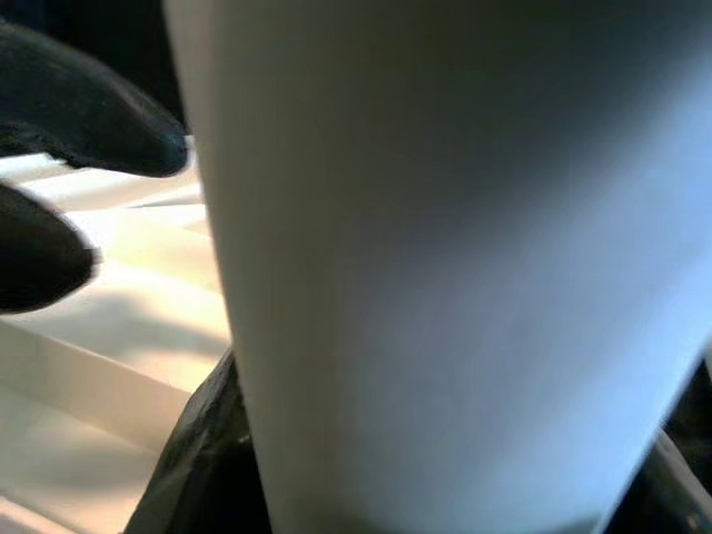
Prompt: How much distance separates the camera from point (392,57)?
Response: 4 cm

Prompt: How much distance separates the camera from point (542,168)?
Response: 5 cm

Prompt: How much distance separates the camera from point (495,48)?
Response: 4 cm

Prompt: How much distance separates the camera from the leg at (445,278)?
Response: 5 cm

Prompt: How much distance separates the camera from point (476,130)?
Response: 5 cm

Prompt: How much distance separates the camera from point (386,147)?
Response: 5 cm

